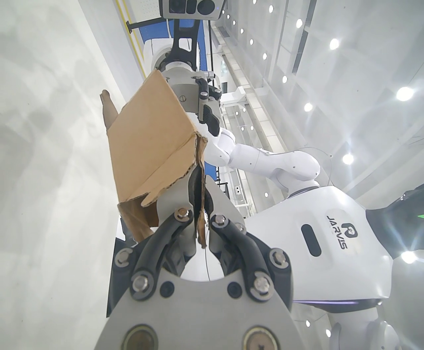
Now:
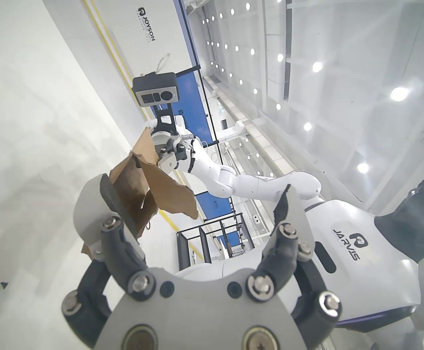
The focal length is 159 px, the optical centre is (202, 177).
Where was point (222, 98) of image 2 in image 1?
[227, 57]
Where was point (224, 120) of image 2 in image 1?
[225, 83]
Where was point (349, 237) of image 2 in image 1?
[341, 226]
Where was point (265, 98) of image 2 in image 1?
[273, 66]
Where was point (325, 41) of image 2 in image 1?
[349, 18]
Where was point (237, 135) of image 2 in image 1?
[236, 102]
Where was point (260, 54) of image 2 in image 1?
[278, 14]
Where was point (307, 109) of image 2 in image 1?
[313, 89]
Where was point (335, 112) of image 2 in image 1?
[339, 98]
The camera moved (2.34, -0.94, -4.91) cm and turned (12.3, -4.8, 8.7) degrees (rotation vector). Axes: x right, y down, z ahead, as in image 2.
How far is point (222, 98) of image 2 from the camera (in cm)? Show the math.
In image 1: (227, 57)
Lens distortion: too large to triangulate
Depth ~ 701.4 cm
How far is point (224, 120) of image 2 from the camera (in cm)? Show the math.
In image 1: (225, 83)
Lens distortion: small
Corrected for the turn = (225, 83) rotated by (-12.3, 4.8, -8.7) degrees = (225, 121)
Parallax in x = 225 - 224 = 1 px, too small to triangulate
Depth ~ 685.4 cm
